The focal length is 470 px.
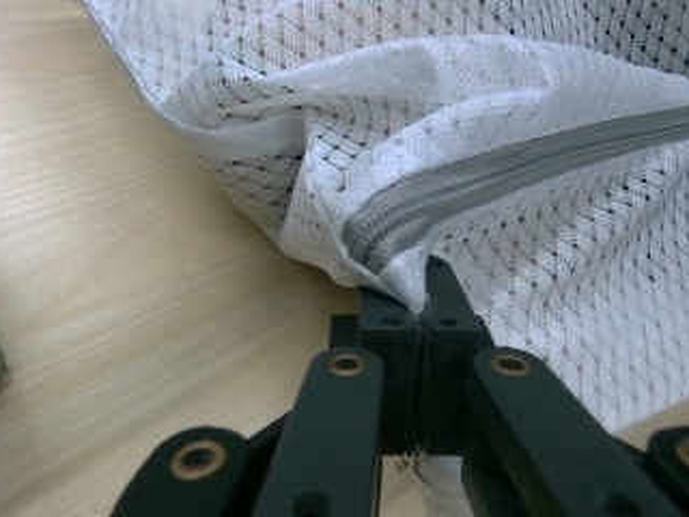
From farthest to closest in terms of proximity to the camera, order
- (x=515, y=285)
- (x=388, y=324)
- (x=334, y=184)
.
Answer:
1. (x=515, y=285)
2. (x=334, y=184)
3. (x=388, y=324)

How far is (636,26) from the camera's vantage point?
0.185 m

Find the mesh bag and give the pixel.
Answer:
[552, 138]

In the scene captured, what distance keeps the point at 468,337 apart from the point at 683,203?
0.147 meters

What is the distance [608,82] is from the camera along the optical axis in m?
0.154

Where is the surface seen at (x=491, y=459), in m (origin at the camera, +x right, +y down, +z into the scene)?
(0.021, 0.029, 0.066)

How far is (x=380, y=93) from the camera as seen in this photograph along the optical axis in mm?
133

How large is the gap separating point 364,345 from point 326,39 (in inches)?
4.58

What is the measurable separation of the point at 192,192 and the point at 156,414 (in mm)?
109

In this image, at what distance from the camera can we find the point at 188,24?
0.169 meters

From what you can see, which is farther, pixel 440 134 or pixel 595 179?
pixel 595 179

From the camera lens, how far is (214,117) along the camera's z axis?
5.38 inches

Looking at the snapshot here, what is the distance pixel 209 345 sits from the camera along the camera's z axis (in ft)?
0.543

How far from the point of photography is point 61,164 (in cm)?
22.3

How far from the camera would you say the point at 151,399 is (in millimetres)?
149

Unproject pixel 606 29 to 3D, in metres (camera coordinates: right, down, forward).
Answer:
(0.106, -0.093, 0.185)

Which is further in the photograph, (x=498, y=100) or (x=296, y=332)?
(x=296, y=332)

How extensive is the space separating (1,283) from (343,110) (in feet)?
0.457
